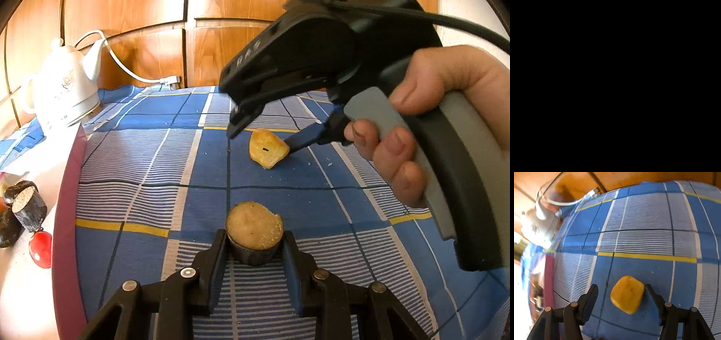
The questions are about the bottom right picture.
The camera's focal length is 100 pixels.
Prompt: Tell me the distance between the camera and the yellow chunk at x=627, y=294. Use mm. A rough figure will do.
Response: 103 mm

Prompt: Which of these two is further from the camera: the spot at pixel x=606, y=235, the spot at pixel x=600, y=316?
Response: the spot at pixel x=606, y=235

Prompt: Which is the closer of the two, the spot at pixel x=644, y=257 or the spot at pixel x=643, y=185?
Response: the spot at pixel x=644, y=257

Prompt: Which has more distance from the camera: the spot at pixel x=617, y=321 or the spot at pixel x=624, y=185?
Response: the spot at pixel x=624, y=185

